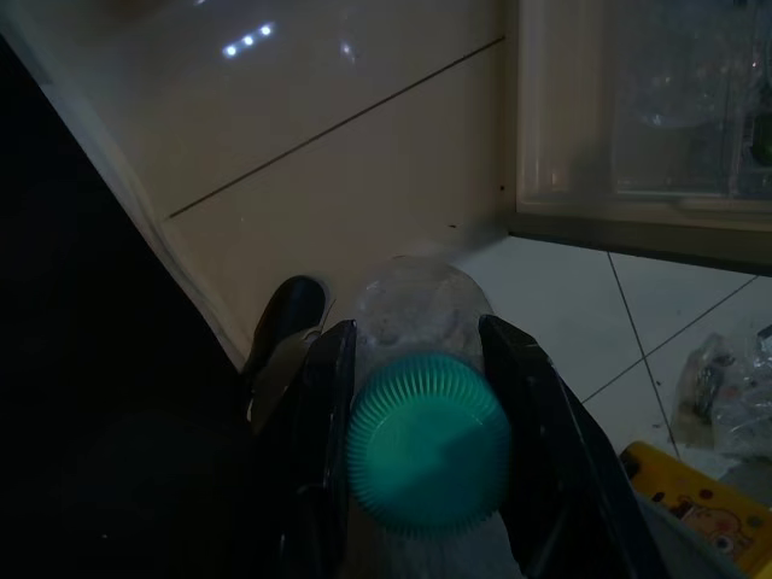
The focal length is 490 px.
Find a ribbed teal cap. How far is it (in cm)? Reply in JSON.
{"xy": [428, 452], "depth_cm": 7.8}
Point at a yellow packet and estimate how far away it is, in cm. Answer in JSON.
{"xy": [700, 520], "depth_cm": 72.5}
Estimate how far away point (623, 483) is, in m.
0.068
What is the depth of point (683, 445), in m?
0.921
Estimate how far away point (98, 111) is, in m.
0.578
